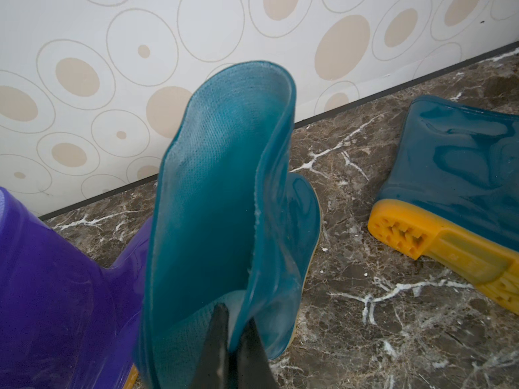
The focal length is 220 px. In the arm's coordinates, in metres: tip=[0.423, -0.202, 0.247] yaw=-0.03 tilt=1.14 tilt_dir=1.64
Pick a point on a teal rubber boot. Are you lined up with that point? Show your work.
Teal rubber boot: at (452, 211)
Where the gripper would land if lowered vertically: (270, 352)
Error right in the image ≈ 0.227 m
Error up in the image ≈ 0.121 m
Image right, in the arm's axes = (cos(yaw), sin(yaw)) = (cos(-0.03), sin(-0.03)) = (1.000, -0.030)
Image up, in the arm's axes = (-sin(yaw), cos(yaw)) = (0.030, 1.000)
Move = error right × image right + error up × image up = 0.227 × (1.000, -0.030) + 0.121 × (0.030, 1.000) = (0.231, 0.114) m
Goal = tip + move = (0.423, -0.202) + (0.231, 0.114) = (0.654, -0.088) m
Length of the move = √(0.231² + 0.114²) = 0.258 m
Lined up (within 0.02 m)? 0.258 ≥ 0.02, so no
